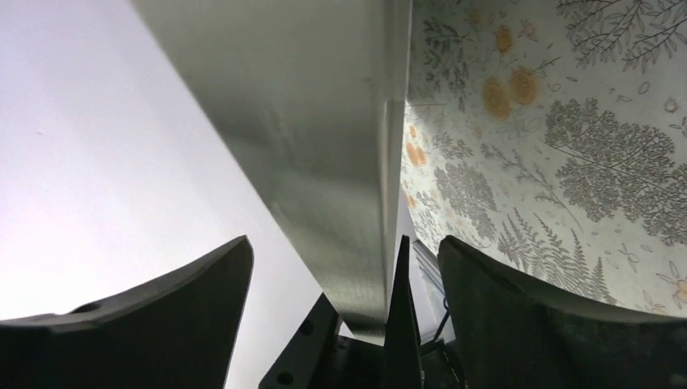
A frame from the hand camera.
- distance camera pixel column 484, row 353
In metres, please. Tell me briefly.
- The camera is separated from pixel column 484, row 353 by 0.099 m.
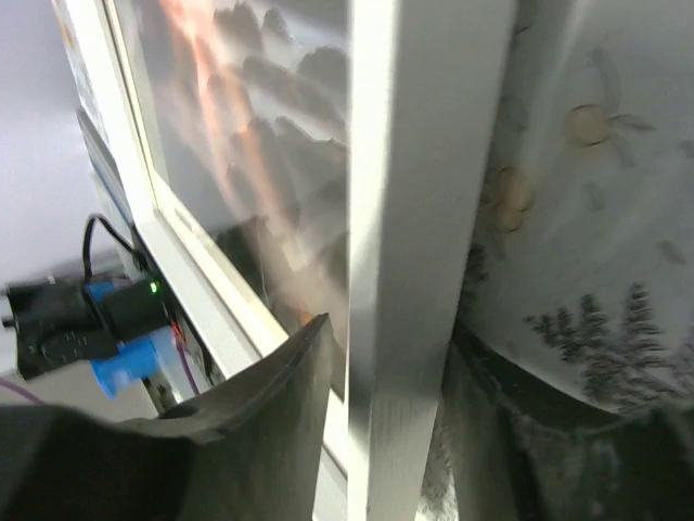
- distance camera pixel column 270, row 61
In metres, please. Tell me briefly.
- The camera is separated from pixel column 270, row 61 by 0.178 m.
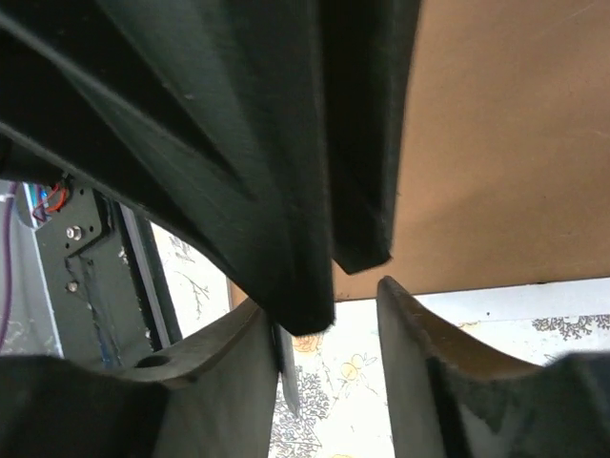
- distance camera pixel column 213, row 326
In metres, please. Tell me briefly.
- The camera is separated from pixel column 213, row 326 by 0.098 m.
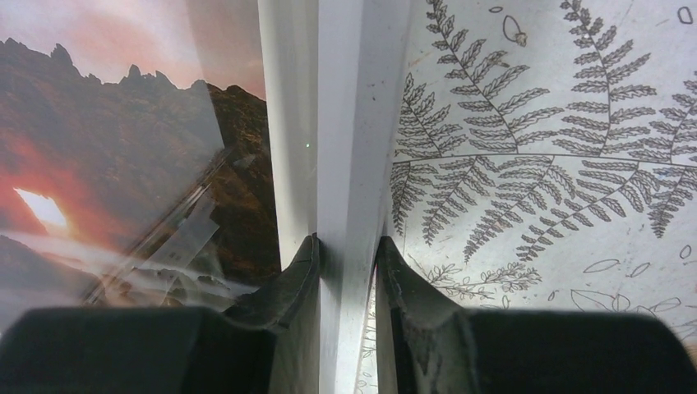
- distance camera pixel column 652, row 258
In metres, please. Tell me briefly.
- The camera is separated from pixel column 652, row 258 by 0.132 m.
